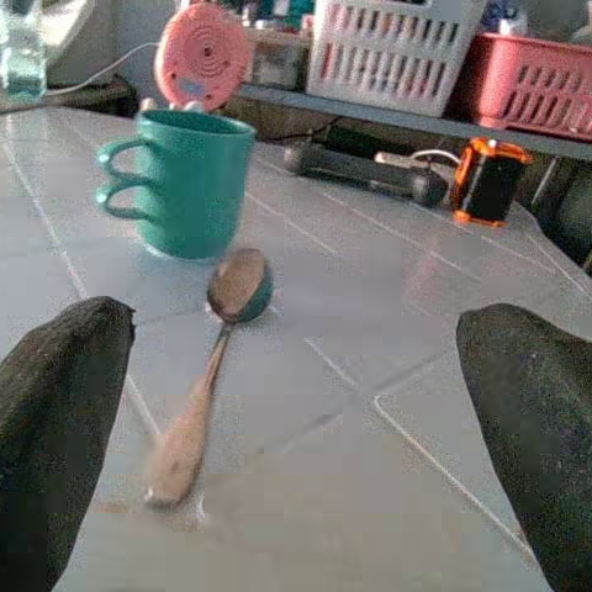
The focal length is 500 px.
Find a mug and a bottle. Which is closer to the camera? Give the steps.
Mug: at (193, 154), depth ≈ 31.5 cm
Bottle: at (24, 62), depth ≈ 81.2 cm
Compare the depths: 31.5 < 81.2
Closer: mug
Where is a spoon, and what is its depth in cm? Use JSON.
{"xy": [239, 286], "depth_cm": 30.2}
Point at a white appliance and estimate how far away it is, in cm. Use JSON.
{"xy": [75, 25], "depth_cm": 90.0}
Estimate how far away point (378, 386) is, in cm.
26.2
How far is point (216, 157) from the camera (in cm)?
31.7
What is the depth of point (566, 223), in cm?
96.8
